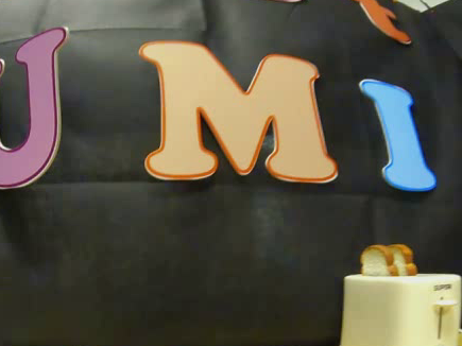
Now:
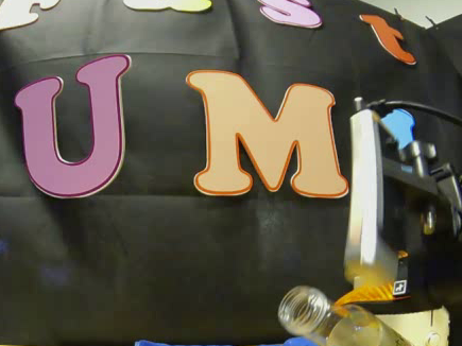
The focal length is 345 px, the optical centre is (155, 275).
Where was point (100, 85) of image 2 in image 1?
[37, 62]
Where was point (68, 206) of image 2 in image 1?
[11, 198]
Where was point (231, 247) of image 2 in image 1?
[193, 241]
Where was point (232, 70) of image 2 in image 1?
[195, 41]
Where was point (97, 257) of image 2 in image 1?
[40, 254]
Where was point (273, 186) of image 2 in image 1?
[243, 168]
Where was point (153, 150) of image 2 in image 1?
[101, 131]
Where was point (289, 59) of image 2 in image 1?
[265, 32]
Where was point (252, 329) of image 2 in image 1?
[222, 336]
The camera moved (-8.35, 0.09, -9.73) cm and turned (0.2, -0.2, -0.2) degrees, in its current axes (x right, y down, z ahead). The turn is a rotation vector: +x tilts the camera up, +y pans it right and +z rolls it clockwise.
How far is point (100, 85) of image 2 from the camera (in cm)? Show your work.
Same point in image 1: (37, 62)
Lens distortion: too large to triangulate
Depth ~ 52.3 cm
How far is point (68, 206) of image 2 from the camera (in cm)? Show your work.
Same point in image 1: (11, 198)
Lens distortion: too large to triangulate
Depth ~ 66.1 cm
